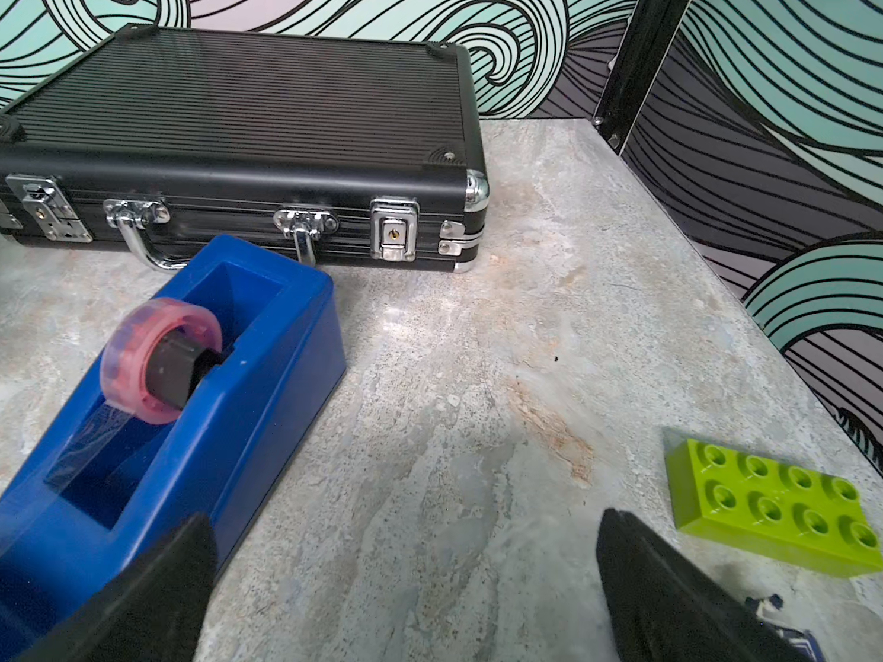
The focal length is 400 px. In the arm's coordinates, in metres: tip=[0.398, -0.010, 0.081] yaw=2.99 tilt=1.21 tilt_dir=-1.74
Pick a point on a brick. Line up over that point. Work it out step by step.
Brick: at (774, 505)
Where the gripper would land: (384, 601)
Error right in the image: about 0.158 m
Error up in the image: about 0.030 m
Image right, in the arm's axes = (cos(yaw), sin(yaw)) = (cos(2.99), sin(2.99)) = (-0.989, 0.151)
Image up, in the arm's axes = (-sin(yaw), cos(yaw)) = (-0.151, -0.989)
Move = error right * image right + error up * image up = 0.158 * (-0.989, 0.151) + 0.030 * (-0.151, -0.989) = (-0.161, -0.006) m
New position = tip + move = (0.398, -0.010) + (-0.161, -0.006) = (0.237, -0.016) m
Distance to move = sqrt((-0.161)^2 + (-0.006)^2) = 0.161 m
Lined up already (within 0.02 m)? 0.161 >= 0.02, so no
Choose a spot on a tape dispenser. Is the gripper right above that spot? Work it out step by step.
Tape dispenser: at (214, 418)
Where the gripper would land: (384, 601)
Error right in the image: about -0.058 m
Error up in the image: about 0.035 m
Image right, in the arm's axes = (cos(yaw), sin(yaw)) = (cos(2.99), sin(2.99)) = (-0.989, 0.151)
Image up, in the arm's axes = (-sin(yaw), cos(yaw)) = (-0.151, -0.989)
Move = error right * image right + error up * image up = -0.058 * (-0.989, 0.151) + 0.035 * (-0.151, -0.989) = (0.052, -0.043) m
New position = tip + move = (0.398, -0.010) + (0.052, -0.043) = (0.450, -0.053) m
Distance to move = sqrt(0.052^2 + (-0.043)^2) = 0.067 m
Lined up (within 0.02 m)? 0.067 >= 0.02, so no
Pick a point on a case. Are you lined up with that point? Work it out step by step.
Case: at (238, 97)
Where the gripper would land: (384, 601)
Error right in the image: about -0.111 m
Error up in the image: about 0.253 m
Image right, in the arm's axes = (cos(yaw), sin(yaw)) = (cos(2.99), sin(2.99)) = (-0.989, 0.151)
Image up, in the arm's axes = (-sin(yaw), cos(yaw)) = (-0.151, -0.989)
Move = error right * image right + error up * image up = -0.111 * (-0.989, 0.151) + 0.253 * (-0.151, -0.989) = (0.072, -0.267) m
New position = tip + move = (0.398, -0.010) + (0.072, -0.267) = (0.470, -0.277) m
Distance to move = sqrt(0.072^2 + (-0.267)^2) = 0.277 m
Lined up (within 0.02 m)? 0.277 >= 0.02, so no
